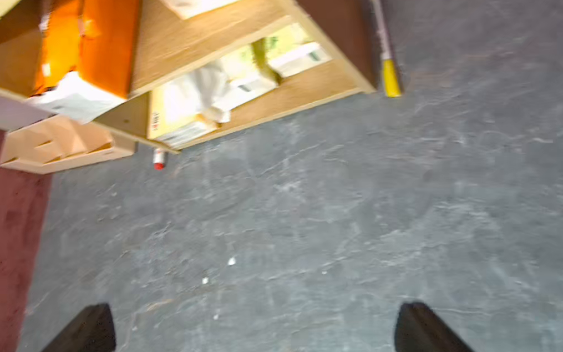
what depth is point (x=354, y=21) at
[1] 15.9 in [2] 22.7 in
1
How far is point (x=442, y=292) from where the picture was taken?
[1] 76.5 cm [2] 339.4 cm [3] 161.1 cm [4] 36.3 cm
4
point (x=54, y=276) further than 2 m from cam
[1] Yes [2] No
2
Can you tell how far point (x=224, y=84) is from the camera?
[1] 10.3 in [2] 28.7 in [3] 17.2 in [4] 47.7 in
3
